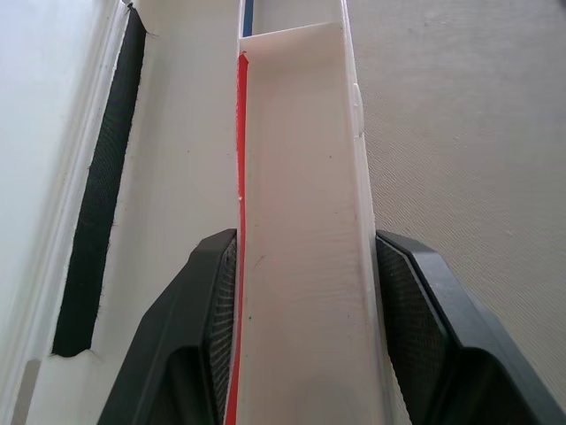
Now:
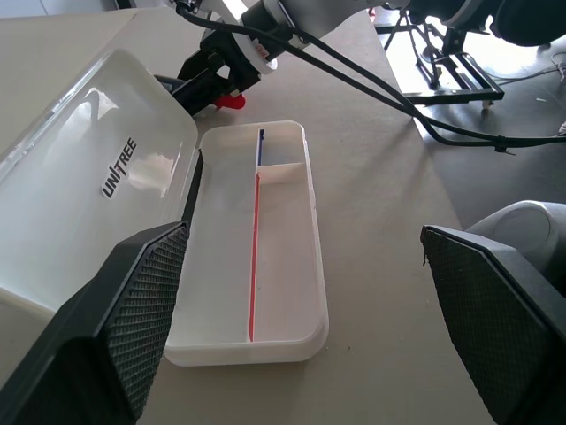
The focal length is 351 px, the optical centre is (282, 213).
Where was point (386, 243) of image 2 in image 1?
[497, 203]
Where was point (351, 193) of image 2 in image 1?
[433, 118]
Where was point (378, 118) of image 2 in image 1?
out of view
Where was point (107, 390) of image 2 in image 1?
on the gripper
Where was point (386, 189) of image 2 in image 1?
[489, 109]
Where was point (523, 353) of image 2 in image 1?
on the gripper
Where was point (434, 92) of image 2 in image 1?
out of view
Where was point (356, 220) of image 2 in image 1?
[446, 165]
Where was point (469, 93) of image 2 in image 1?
out of view
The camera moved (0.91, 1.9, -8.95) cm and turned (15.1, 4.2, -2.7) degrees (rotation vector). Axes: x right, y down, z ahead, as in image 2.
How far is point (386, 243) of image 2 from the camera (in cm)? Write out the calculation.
Same point in image 1: (497, 203)
Lens distortion: small
With the camera's turn undone = (497, 203) rotated by (-15.1, -4.2, 2.7) degrees = (467, 305)
Parallax in x = 467 − 386 = 81 px
Pixels from centre = 467 − 282 = 185 px
Depth = (focal length × move right − pixels from centre × move ahead) / parallax = (351 × 0.91 − 185 × (-8.95)) / 81 = (319.41 − (-1655.75)) / 81 = 1975.16 / 81 = 24.4 cm
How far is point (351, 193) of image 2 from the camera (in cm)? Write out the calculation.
Same point in image 1: (433, 118)
Lens distortion: small
With the camera's turn undone = (433, 118) rotated by (-15.1, -4.2, 2.7) degrees = (401, 220)
Parallax in x = 401 − 351 = 50 px
Pixels from centre = 401 − 282 = 119 px
Depth = (focal length × move right − pixels from centre × move ahead) / parallax = (351 × 0.91 − 119 × (-8.95)) / 50 = (319.41 − (-1065.05)) / 50 = 1384.46 / 50 = 27.7 cm
